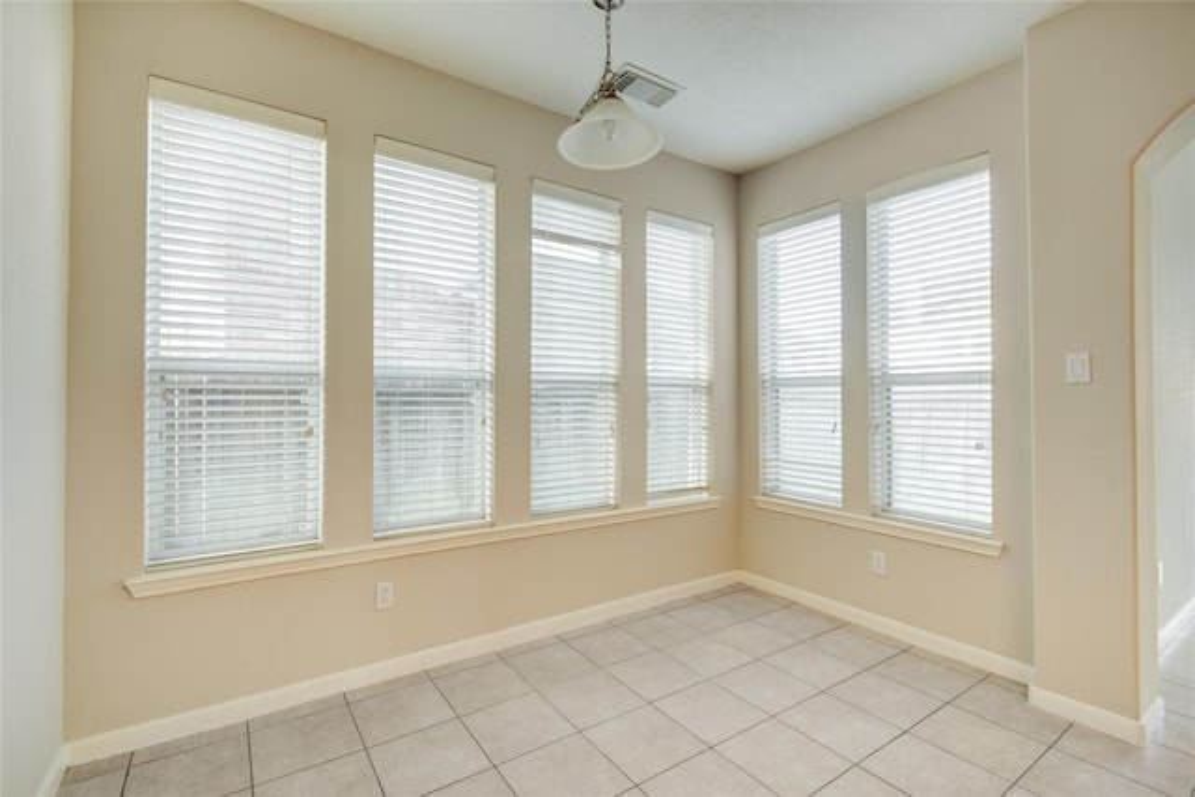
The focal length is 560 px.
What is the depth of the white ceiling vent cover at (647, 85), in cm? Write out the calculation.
Edges: (615, 72), (674, 98)
True span ≈ 32.9 cm
Apparent span = √((674 - 615)² + (98 - 72)²) = 64 px
Distance = focal length × true span / apparent span = 560 × 32.9 / 64 = 287.9 cm
